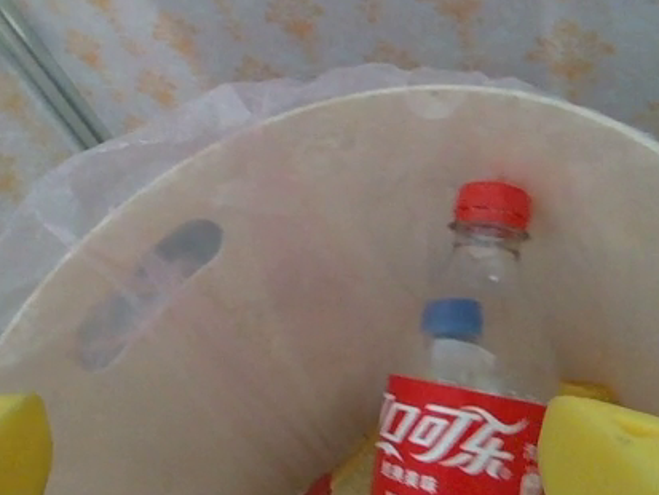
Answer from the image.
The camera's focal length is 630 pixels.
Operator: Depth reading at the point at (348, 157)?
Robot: Roughly 28.2 centimetres from the viewpoint.
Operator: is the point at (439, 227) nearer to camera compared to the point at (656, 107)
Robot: Yes
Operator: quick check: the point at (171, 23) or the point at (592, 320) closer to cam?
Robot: The point at (592, 320), it seems.
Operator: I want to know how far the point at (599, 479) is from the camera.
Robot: 8.2 centimetres or so.
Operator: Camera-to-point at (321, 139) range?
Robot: Roughly 27.7 centimetres.
